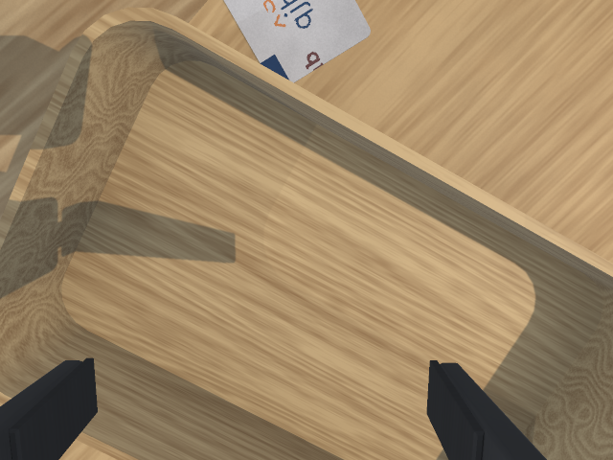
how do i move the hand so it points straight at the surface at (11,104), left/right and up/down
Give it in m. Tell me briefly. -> 0.137 meters left and 0.083 meters up, roughly.
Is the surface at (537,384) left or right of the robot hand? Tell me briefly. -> Right, that's it.
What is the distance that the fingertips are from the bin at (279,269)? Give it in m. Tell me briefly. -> approx 0.119 meters
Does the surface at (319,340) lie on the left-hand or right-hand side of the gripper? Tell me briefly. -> My answer: right.
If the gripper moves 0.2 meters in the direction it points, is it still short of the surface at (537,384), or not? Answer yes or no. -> No.
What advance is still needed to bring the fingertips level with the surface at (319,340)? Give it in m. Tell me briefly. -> About 0.119 meters along the axis.
